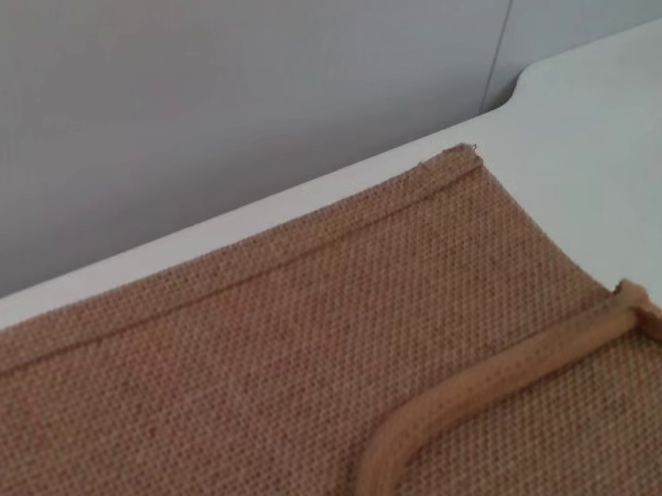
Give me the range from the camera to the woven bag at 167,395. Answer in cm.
24.2
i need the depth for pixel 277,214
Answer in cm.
34.4
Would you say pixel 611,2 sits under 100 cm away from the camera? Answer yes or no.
yes
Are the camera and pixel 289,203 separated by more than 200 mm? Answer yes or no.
yes
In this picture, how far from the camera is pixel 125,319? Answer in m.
0.252
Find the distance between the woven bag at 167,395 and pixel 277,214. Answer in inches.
4.8
